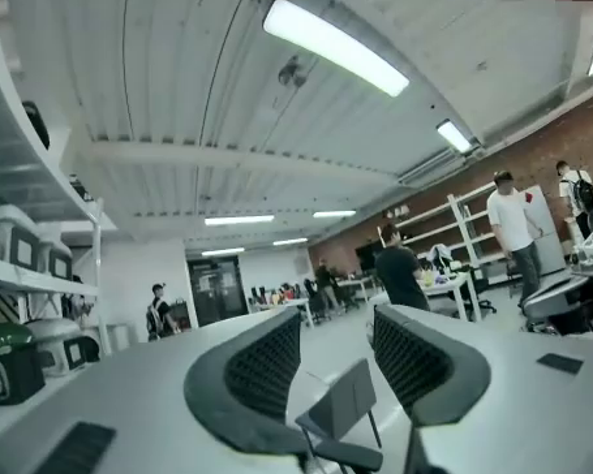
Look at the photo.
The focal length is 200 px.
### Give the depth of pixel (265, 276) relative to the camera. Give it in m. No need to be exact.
Estimated at 5.4 m.

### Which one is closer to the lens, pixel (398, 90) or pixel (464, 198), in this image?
Pixel (398, 90) is the nearer one.

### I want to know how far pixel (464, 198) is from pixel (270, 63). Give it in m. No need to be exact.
I'd say 4.1 m.

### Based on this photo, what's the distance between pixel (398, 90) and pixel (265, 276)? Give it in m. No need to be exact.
My estimate is 5.0 m.

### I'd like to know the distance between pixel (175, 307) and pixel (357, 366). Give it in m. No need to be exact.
Somewhere around 4.5 m.

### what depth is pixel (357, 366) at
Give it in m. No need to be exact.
It's 0.9 m away.

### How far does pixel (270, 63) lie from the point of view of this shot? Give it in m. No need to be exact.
Roughly 1.3 m.

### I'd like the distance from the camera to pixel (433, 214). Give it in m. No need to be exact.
I'd say 3.7 m.

